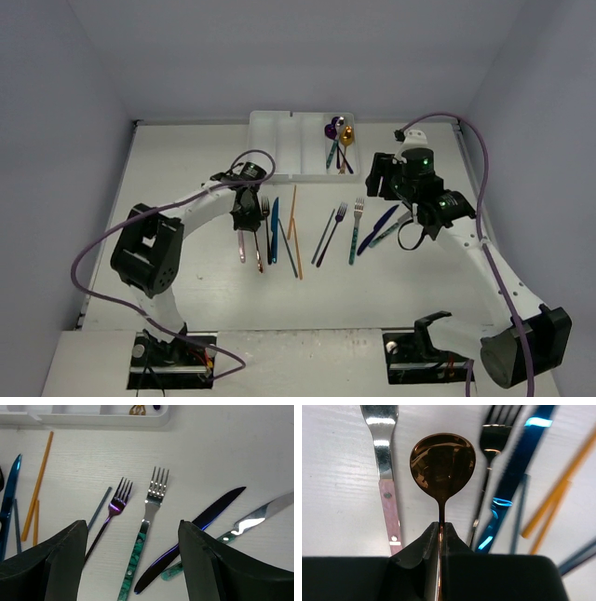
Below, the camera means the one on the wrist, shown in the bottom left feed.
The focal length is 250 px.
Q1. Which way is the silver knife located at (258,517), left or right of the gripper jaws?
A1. Right for the silver knife located at (258,517).

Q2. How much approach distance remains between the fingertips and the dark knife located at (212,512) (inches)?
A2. About 4.8 in, forward only.

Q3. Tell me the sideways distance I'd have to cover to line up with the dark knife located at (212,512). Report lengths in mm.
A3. About 113 mm to the right.

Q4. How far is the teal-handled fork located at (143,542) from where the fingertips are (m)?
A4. Roughly 0.209 m.

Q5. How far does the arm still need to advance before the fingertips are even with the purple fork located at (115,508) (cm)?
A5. 14.3 cm.

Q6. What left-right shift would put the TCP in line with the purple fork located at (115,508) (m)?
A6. Roughly 0.026 m to the left for the purple fork located at (115,508).

